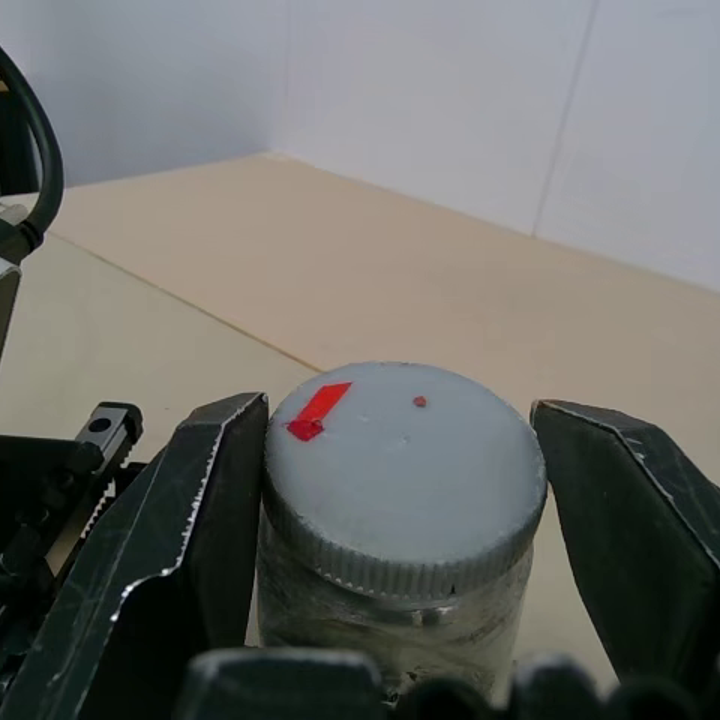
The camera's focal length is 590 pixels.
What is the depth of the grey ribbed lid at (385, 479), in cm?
8.8
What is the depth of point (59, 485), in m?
0.140
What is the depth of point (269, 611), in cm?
9.6
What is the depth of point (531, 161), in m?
0.652
